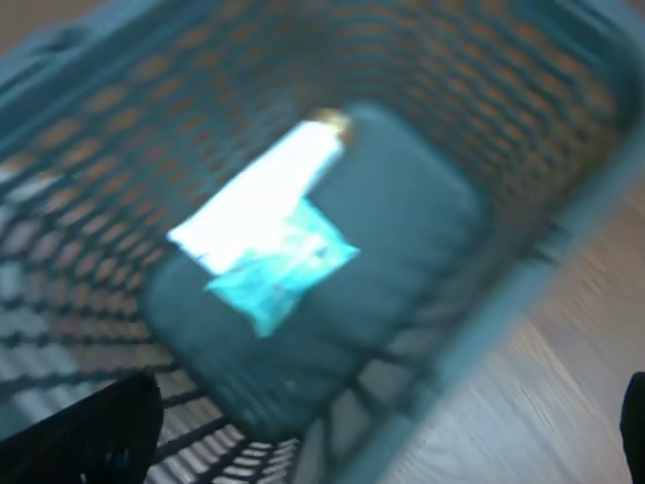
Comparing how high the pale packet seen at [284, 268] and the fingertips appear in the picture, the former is higher.
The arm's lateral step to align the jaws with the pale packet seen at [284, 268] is 107 mm left.
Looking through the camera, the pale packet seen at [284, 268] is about 466 mm away.
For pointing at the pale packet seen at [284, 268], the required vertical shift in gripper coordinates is down.
